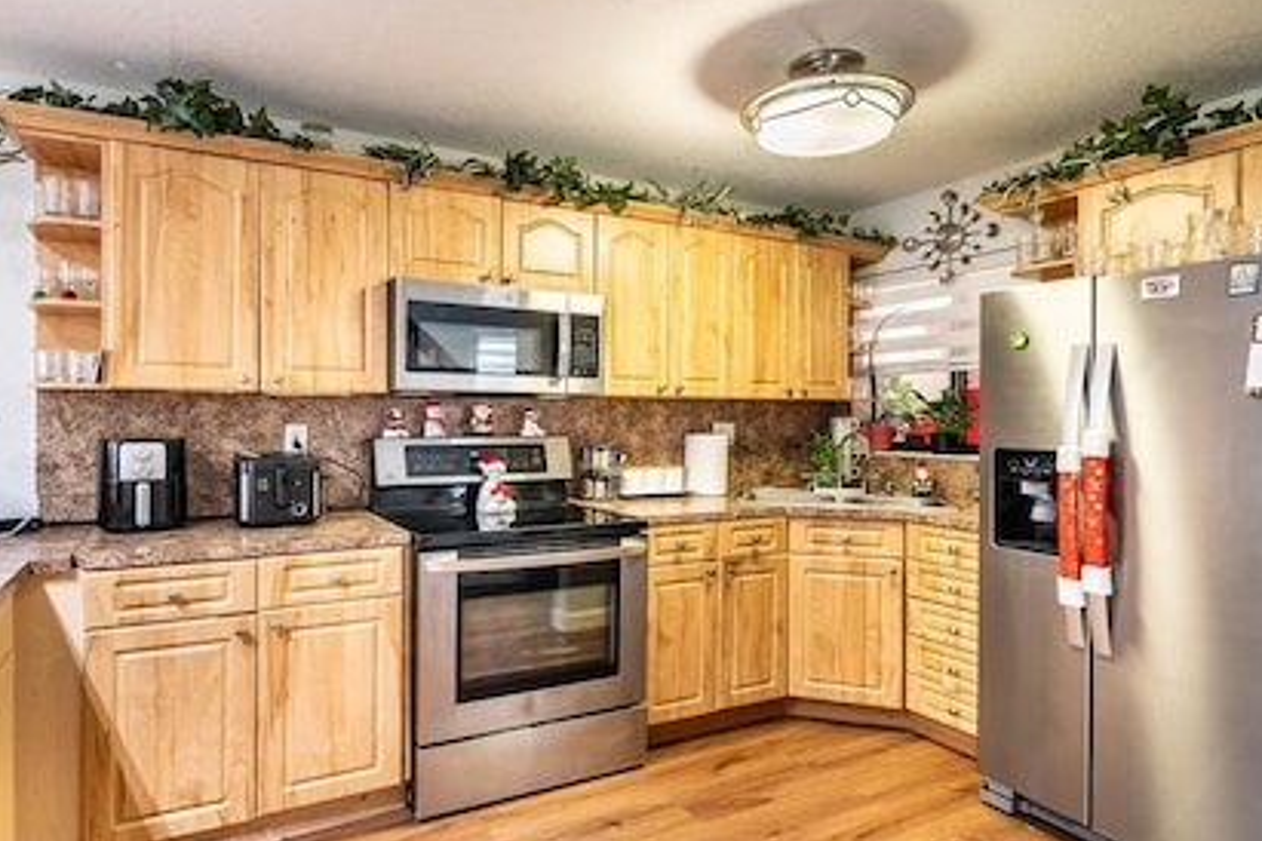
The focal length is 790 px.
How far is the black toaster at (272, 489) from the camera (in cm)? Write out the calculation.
Edge pixels: (232, 489), (322, 489)
Physical size ≈ 31.1 cm
Size in pixels = 322 - 232 = 90 px
Depth = focal length × physical size / size in pixels = 790 × 31.1 / 90 = 273.0 cm
